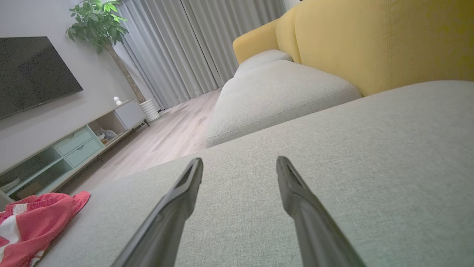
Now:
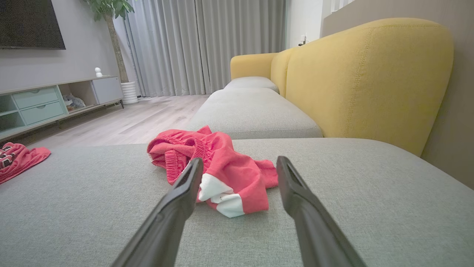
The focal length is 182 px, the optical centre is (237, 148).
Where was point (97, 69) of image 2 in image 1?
[115, 98]
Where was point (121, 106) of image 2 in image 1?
[147, 125]
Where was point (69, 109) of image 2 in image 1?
[104, 142]
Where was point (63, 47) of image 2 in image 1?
[80, 89]
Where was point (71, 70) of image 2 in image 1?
[94, 106]
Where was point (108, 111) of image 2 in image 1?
[137, 133]
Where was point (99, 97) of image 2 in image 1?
[125, 123]
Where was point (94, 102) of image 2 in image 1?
[123, 129]
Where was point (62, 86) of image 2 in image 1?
[91, 124]
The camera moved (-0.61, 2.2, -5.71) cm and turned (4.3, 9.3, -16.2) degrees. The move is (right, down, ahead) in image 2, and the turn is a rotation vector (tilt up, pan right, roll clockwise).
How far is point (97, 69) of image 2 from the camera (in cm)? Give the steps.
Same point in image 1: (115, 98)
Lens distortion: small
With the camera's turn undone = (115, 98) rotated by (-4.3, -9.3, 16.2) degrees = (91, 68)
Disparity in x = 91 − 97 = -6 px, too small to triangulate
Depth ≈ 256.4 cm
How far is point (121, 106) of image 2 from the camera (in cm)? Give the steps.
Same point in image 1: (147, 125)
Lens distortion: small
With the camera's turn undone = (147, 125) rotated by (-4.3, -9.3, 16.2) degrees = (118, 107)
Disparity in x = 118 − 121 = -3 px, too small to triangulate
Depth ≈ 295.2 cm
